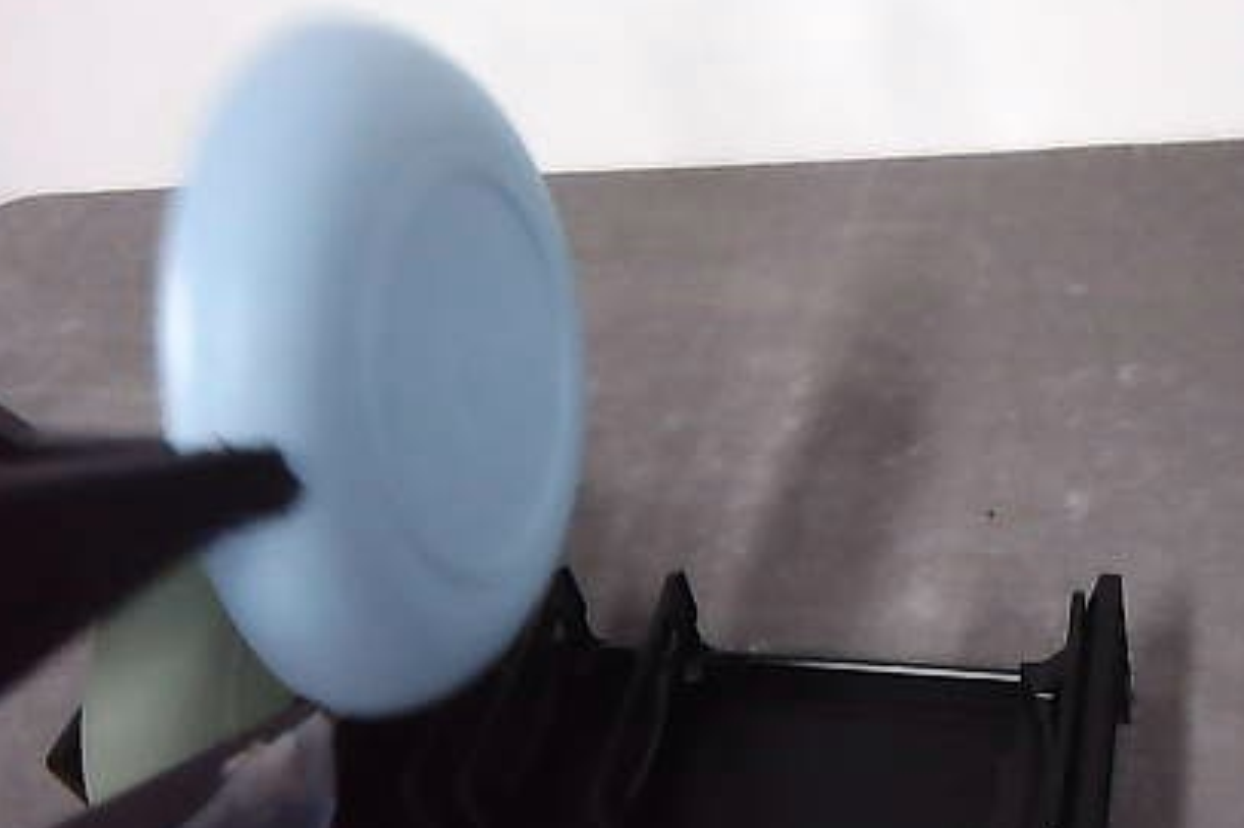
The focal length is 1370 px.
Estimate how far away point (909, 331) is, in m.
0.73
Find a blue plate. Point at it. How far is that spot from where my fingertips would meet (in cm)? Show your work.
Where the fingertips would meet: pixel (817, 740), depth: about 13.4 cm
Blue plate: pixel (362, 288), depth: about 36.4 cm
Ahead = object depth - fingertip depth = 36.4 - 13.4 = 23.0 cm
Right of the fingertips: about -12.0 cm
Down from the fingertips: about -7.5 cm
Total distance = sqrt(ahead^2 + right^2 + down^2) = sqrt(23.0^2 + (-12.0)^2 + (-7.5)^2) = 27.0 cm
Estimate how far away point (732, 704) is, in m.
0.58
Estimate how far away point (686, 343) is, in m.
0.76
